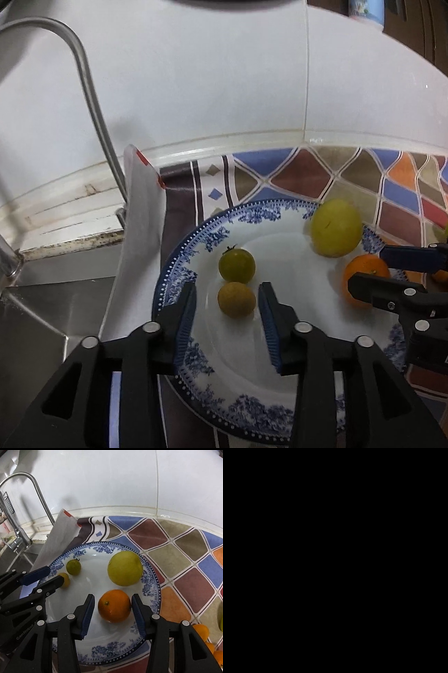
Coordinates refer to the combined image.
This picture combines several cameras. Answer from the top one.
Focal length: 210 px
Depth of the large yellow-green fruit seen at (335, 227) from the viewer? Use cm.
15.2 cm.

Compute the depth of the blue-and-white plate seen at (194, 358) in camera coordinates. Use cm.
11.8 cm.

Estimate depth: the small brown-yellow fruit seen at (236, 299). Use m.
0.136 m.

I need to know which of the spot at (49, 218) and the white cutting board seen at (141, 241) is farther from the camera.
The spot at (49, 218).

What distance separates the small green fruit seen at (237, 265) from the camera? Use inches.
6.1 in.

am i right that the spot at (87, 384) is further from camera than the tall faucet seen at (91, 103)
No.

